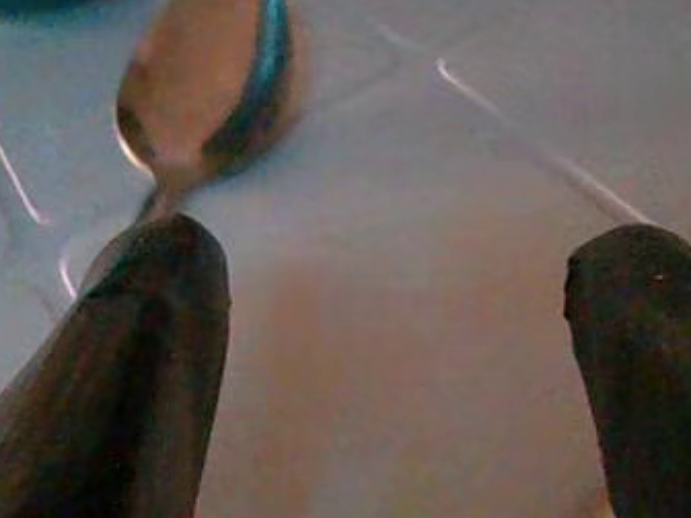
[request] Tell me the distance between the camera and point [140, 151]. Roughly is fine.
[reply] approx. 171 millimetres
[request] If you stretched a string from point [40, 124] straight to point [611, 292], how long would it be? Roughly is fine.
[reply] approx. 138 millimetres
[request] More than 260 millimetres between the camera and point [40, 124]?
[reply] no
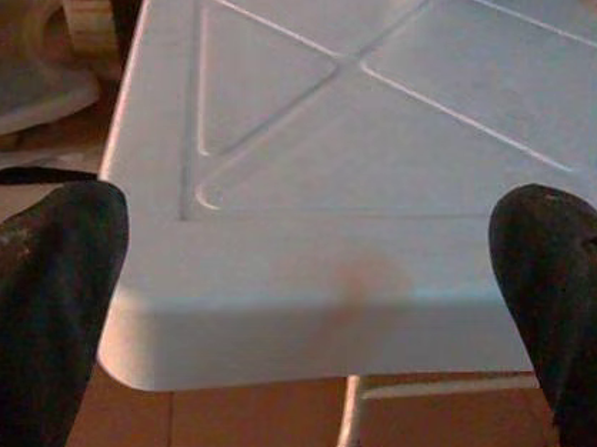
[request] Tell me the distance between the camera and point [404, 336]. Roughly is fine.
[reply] approx. 173 millimetres
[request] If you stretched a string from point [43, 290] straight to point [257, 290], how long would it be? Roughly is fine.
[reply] approx. 94 millimetres
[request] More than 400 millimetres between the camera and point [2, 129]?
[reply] yes
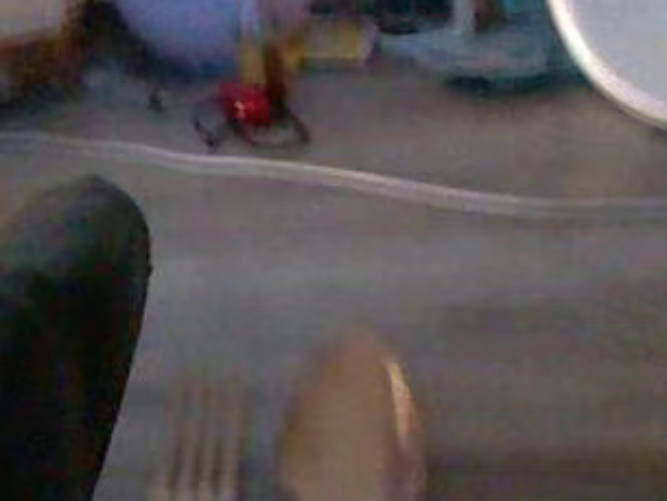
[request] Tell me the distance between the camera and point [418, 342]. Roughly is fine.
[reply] approx. 287 millimetres
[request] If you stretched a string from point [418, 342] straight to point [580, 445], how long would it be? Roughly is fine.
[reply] approx. 65 millimetres
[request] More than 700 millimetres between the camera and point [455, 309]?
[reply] no
